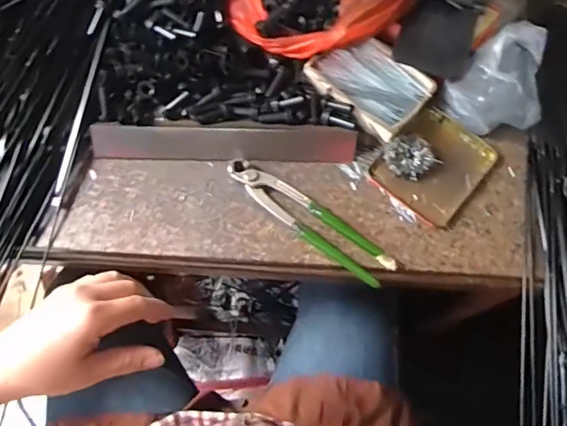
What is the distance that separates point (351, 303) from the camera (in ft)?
2.194

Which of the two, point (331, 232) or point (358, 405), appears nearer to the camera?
point (331, 232)

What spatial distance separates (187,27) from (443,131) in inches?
12.33

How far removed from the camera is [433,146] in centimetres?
56.1

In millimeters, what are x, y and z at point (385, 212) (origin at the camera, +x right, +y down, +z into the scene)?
(111, 0, 533)

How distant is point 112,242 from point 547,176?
0.467 m

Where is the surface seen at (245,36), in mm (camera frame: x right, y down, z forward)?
(-42, -197, 547)

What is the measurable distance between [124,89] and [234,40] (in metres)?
0.135

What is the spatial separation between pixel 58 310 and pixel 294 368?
367 mm

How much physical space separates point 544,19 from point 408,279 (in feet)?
1.147

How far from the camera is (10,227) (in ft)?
1.631

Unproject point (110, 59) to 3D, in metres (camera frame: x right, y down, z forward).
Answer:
(-0.192, -0.170, 0.544)

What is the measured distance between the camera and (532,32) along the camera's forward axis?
0.541 m

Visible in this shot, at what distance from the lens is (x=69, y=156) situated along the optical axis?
52.7cm

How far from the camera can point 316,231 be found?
52.7 cm

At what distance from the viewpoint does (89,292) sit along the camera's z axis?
14.29 inches

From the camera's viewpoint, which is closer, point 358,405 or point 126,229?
point 126,229

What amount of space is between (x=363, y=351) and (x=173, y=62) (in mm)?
418

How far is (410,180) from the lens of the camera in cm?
54.4

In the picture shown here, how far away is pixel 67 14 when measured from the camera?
532 mm

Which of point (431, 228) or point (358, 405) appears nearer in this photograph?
point (431, 228)
